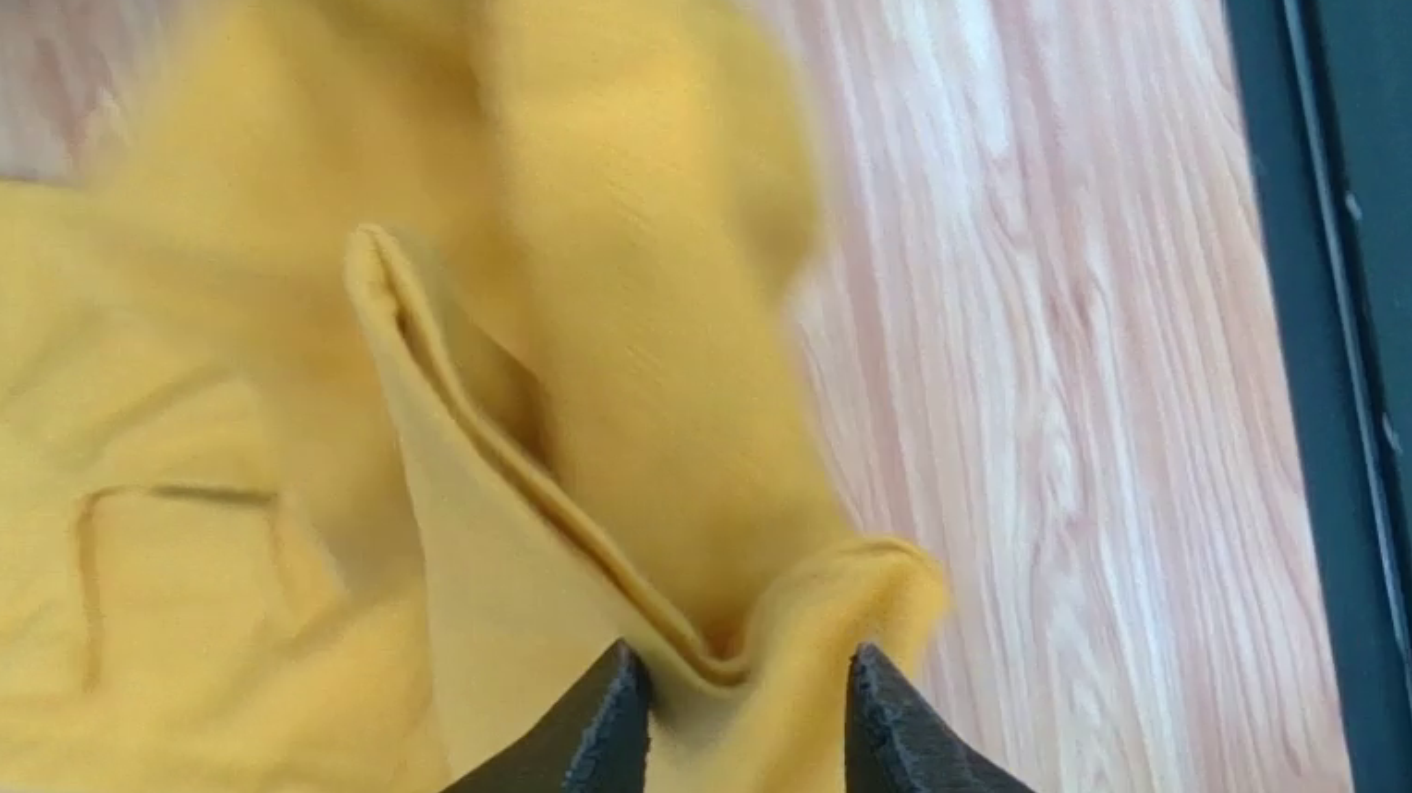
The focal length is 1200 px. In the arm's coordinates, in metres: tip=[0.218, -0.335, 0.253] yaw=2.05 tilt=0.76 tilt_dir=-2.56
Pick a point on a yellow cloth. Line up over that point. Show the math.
Yellow cloth: pixel (230, 475)
Going straight down, the gripper lands at: (823, 493)
Error right in the picture: about -0.204 m
Error up in the picture: about 0.002 m
Picture right, in the arm's axes = (cos(yaw), sin(yaw)) = (cos(2.05), sin(2.05)) = (-0.461, 0.887)
Picture up, in the arm's axes = (-sin(yaw), cos(yaw)) = (-0.887, -0.461)
Move = error right * picture right + error up * picture up = -0.204 * (-0.461, 0.887) + 0.002 * (-0.887, -0.461) = (0.092, -0.182) m
Goal = tip + move = (0.218, -0.335) + (0.092, -0.182) = (0.310, -0.517) m
Distance to move = sqrt(0.092^2 + (-0.182)^2) = 0.204 m
Lined up before moving (within 0.02 m)? 0.204 >= 0.02, so no
